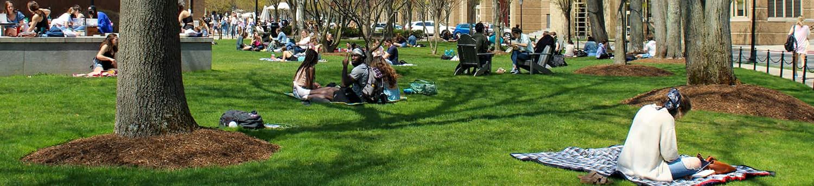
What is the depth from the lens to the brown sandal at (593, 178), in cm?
690.2
